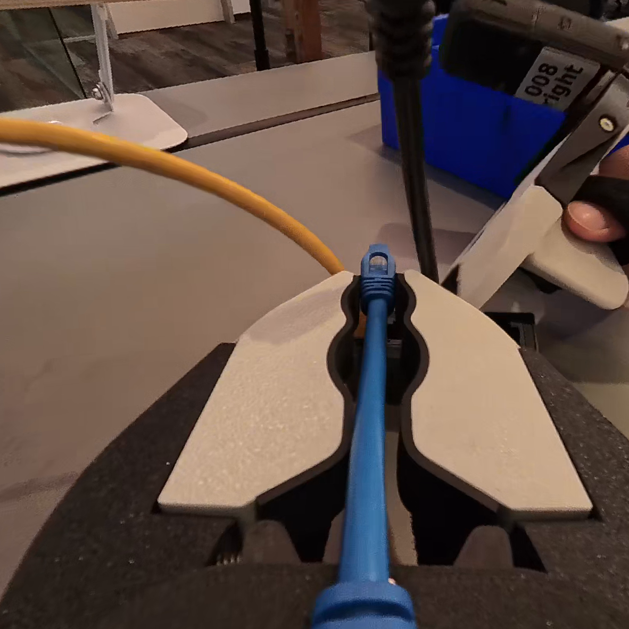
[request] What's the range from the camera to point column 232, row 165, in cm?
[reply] 41.1 cm
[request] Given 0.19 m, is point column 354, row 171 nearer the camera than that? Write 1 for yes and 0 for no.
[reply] 0
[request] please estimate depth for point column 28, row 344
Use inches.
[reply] 10.5 in
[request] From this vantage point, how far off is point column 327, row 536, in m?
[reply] 0.175 m
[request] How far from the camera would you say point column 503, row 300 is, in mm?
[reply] 231 mm
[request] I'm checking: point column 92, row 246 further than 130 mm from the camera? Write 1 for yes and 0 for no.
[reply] 1
